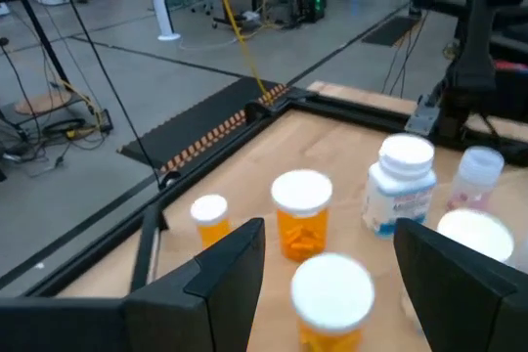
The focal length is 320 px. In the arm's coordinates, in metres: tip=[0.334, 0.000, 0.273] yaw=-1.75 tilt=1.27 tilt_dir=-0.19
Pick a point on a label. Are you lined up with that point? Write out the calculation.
Label: pixel (404, 204)
Going straight down, the gripper lands at: (317, 338)
Error right in the image ≈ 0.076 m
Error up in the image ≈ 0.113 m
Image right, in the arm's axes = (cos(yaw), sin(yaw)) = (cos(-1.75), sin(-1.75)) = (-0.178, -0.984)
Image up, in the arm's axes = (-sin(yaw), cos(yaw)) = (0.984, -0.178)
Move = error right × image right + error up × image up = 0.076 × (-0.178, -0.984) + 0.113 × (0.984, -0.178) = (0.098, -0.095) m
New position = tip + move = (0.334, 0.000) + (0.098, -0.095) = (0.432, -0.095) m
Distance to move = √(0.098² + (-0.095)²) = 0.136 m
Lined up (within 0.02 m)? 0.136 ≥ 0.02, so no
